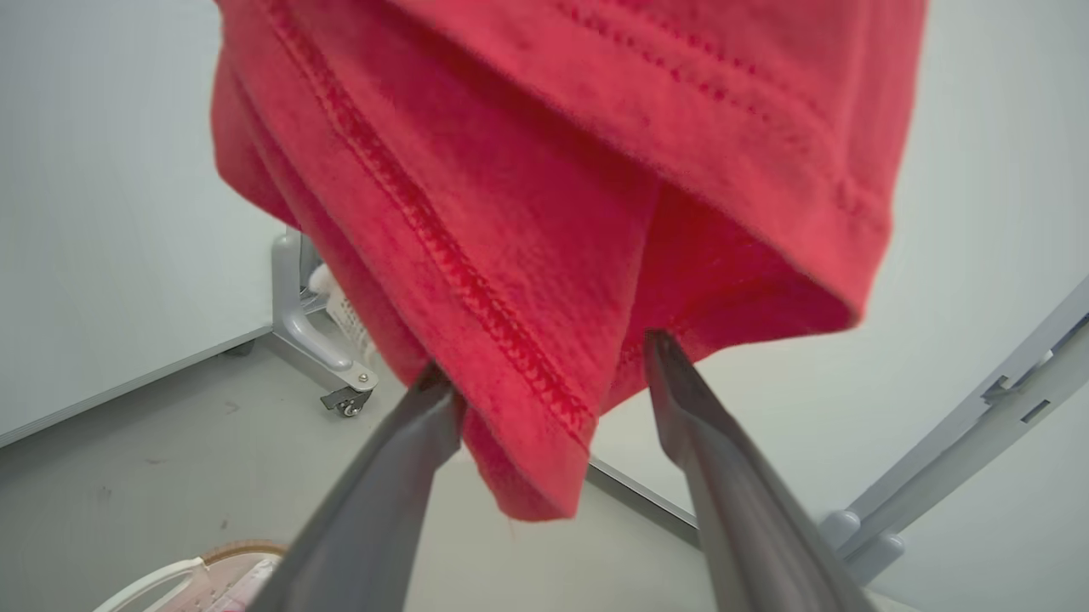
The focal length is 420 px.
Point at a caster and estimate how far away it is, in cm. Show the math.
Location: (345, 400)
Edges: (321, 398), (363, 403)
Apparent size = sqrt((363 - 321)**2 + (403 - 398)**2) = 42 px
Real size ~ 6.5 cm
Depth = focal length * real size / apparent size = 420 * 6.5 / 42 = 65.0 cm
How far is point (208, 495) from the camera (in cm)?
53.5
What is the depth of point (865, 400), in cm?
52.8
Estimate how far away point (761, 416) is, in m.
0.586
